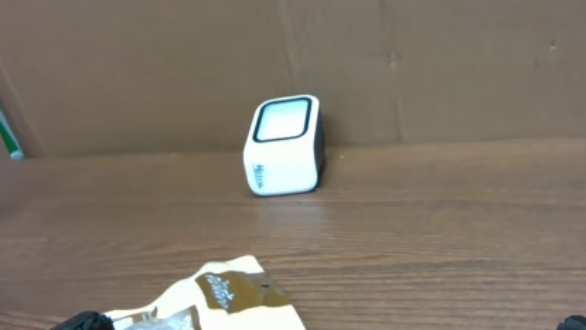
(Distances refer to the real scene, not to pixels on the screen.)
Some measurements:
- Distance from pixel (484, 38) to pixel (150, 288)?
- 46.7 cm.
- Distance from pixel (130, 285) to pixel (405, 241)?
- 27.4 cm.
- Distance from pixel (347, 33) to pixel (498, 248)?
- 34.8 cm.
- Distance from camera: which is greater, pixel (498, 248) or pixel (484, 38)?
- Pixel (484, 38).
